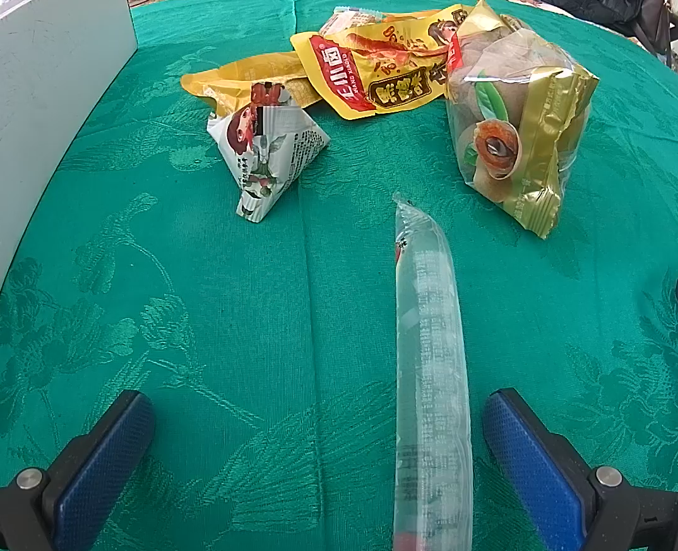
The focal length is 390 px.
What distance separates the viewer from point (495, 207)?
164 mm

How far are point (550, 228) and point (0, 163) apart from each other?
248 millimetres

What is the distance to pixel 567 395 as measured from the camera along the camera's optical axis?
113mm

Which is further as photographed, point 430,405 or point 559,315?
point 559,315

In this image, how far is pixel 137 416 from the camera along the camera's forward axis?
94mm

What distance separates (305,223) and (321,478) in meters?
0.10

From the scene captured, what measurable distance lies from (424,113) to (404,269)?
5.14 inches

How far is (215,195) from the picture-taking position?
16.2 centimetres

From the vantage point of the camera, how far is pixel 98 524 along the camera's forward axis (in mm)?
64

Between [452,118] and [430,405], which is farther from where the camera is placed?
[452,118]

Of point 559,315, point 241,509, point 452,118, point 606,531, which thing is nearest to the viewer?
point 606,531

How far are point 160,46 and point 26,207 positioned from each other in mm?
221

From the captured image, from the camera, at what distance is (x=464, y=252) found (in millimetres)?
148

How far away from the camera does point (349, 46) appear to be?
0.20 m

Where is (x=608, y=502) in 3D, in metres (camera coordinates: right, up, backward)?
(0.055, -0.045, -0.054)

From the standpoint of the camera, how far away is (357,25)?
0.870 ft

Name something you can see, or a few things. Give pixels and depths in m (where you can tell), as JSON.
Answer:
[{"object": "small white pyramid pack", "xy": [266, 148], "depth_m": 0.136}, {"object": "long clear plastic snack packet", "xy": [430, 415]}]

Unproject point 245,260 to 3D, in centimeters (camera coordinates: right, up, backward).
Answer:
(-3.5, 0.5, -14.2)
